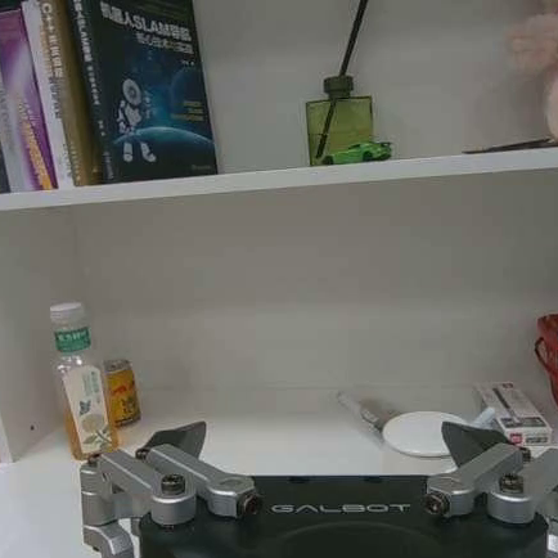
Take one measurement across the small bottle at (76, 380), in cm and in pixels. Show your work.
True size: about 5.4 cm
Opposite edges: (58, 384), (103, 375)
Size in the image = sqrt((103 - 58)^2 + (384 - 375)^2) = 46 px
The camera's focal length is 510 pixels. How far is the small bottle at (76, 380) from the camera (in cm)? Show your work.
Distance = focal length * true size / size in the image = 510 * 5.4 / 46 = 59.9 cm
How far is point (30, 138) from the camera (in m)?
0.596
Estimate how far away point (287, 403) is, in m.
0.763
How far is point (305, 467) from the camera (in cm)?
59.7
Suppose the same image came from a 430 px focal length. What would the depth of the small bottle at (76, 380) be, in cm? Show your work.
Distance = focal length * true size / size in the image = 430 * 5.4 / 46 = 50.5 cm
